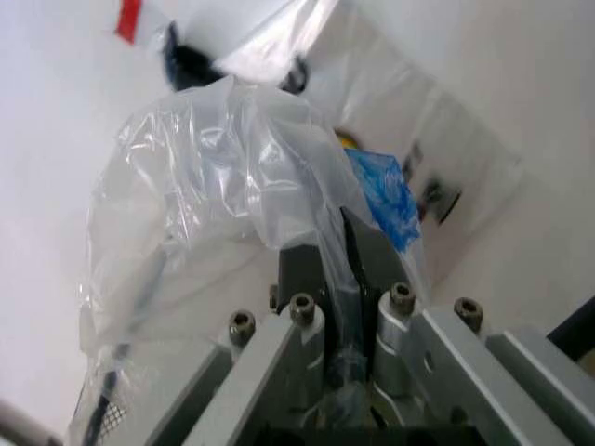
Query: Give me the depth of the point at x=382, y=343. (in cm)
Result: Estimated at 9.2 centimeters.
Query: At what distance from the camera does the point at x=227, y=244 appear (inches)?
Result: Roughly 5.7 inches from the viewpoint.
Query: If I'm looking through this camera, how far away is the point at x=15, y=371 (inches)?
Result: The point at x=15, y=371 sits about 25.4 inches away.
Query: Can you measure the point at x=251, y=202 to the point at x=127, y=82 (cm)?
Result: Roughly 34.9 centimeters in a straight line.
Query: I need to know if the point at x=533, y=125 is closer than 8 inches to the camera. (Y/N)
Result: N
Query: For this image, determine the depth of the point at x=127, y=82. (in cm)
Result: The point at x=127, y=82 sits about 38.7 centimeters away.
